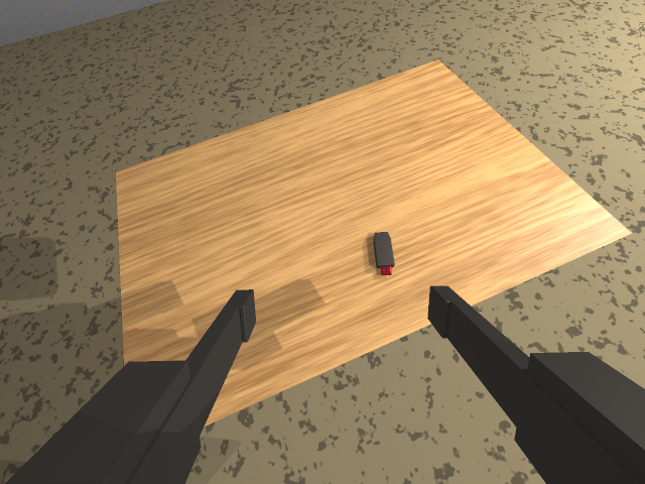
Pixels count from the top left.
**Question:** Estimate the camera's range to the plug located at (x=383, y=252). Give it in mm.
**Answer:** 222 millimeters

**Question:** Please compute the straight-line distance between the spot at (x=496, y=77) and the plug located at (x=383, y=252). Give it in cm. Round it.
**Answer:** 26 centimeters

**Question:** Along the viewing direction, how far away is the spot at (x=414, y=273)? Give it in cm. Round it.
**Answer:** 22 centimeters

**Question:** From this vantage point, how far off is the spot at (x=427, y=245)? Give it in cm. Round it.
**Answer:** 23 centimeters

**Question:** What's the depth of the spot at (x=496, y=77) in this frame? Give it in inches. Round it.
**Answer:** 12 inches

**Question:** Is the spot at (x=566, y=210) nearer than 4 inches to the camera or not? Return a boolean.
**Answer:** false

